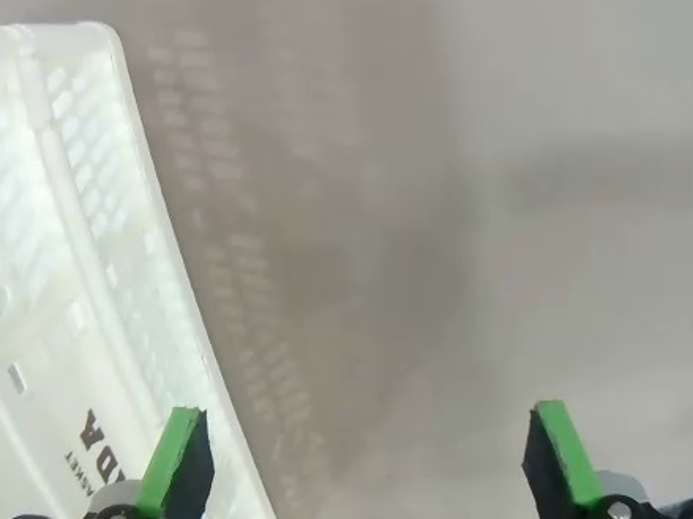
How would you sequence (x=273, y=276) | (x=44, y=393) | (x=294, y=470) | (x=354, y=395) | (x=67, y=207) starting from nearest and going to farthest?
1. (x=44, y=393)
2. (x=67, y=207)
3. (x=273, y=276)
4. (x=354, y=395)
5. (x=294, y=470)

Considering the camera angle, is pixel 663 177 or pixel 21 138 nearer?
pixel 21 138

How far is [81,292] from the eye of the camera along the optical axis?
19.8 cm

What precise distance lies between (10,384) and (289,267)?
0.169 m

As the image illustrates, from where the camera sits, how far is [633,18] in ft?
0.789

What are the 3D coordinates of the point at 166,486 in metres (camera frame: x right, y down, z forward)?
(-0.035, 0.044, 0.101)

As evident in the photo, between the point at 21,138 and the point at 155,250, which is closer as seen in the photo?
the point at 21,138

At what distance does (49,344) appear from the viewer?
0.577 feet

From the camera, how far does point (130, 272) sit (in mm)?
246

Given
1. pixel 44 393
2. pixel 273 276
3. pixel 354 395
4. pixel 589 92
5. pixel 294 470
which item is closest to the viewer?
pixel 44 393

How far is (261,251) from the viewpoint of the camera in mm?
294

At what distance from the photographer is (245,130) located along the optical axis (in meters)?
0.272

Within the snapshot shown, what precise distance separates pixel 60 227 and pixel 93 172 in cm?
4.3

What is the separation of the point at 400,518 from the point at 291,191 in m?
0.230

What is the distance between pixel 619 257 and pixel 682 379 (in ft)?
0.335

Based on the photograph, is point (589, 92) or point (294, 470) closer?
point (589, 92)

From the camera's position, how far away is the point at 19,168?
171 millimetres

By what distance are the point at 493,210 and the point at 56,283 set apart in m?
0.203

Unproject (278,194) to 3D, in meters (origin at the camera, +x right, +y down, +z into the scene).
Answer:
(-0.034, -0.032, 0.282)

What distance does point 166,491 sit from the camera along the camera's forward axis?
0.100 meters

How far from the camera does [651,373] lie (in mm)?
311

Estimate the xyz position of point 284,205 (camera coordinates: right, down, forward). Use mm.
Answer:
(-31, -27, 284)

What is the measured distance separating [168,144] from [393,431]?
20.7 cm
